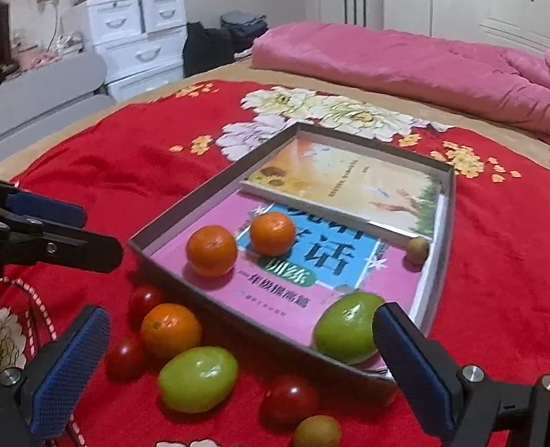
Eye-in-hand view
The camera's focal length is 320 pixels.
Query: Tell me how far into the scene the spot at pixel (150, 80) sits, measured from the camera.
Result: 138.5 cm
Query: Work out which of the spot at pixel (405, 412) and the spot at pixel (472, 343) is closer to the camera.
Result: The spot at pixel (405, 412)
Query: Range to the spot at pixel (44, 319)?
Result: 20.8 cm
